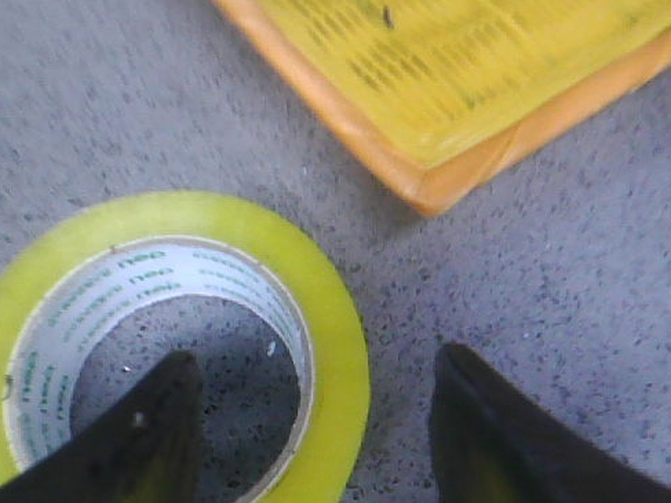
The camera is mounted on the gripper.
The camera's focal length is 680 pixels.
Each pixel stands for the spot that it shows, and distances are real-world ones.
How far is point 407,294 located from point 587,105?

~8.7 centimeters.

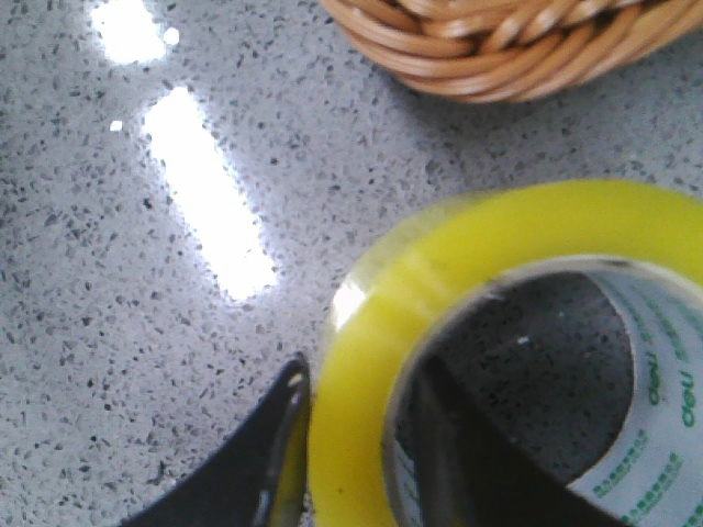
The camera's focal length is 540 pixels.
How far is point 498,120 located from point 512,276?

~6.5 centimeters.

